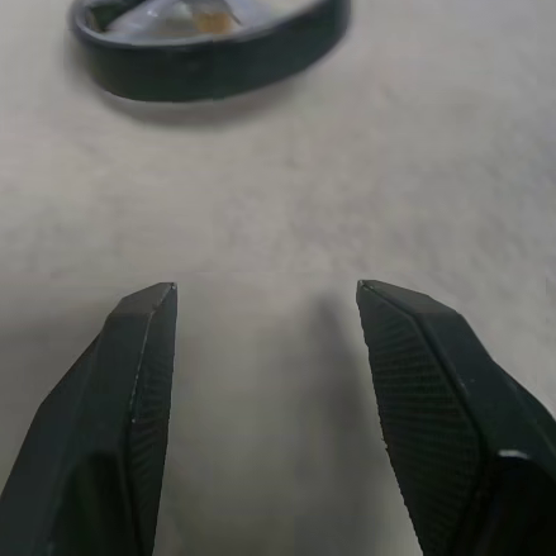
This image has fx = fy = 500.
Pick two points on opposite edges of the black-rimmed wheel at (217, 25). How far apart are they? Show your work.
Actual span: about 8.5 cm
Opposite edges: (70, 25), (347, 25)
Span in pixels = 347 - 70 = 277 px
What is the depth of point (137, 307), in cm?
9.8
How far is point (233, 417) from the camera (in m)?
0.099
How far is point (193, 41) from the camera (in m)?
0.131
